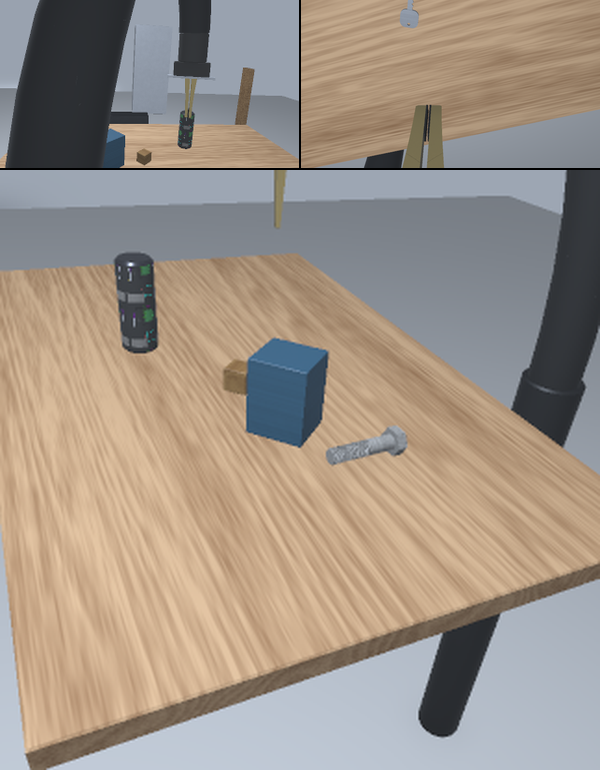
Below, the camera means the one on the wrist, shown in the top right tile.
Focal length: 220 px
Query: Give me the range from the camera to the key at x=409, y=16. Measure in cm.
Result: 29.1 centimeters
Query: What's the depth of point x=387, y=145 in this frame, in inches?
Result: 17.5 inches
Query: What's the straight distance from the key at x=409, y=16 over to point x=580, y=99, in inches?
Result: 13.0 inches
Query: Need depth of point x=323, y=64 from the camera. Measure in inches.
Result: 13.0 inches
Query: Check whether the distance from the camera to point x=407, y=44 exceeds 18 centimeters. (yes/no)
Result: yes
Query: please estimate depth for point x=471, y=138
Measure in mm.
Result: 1688 millimeters
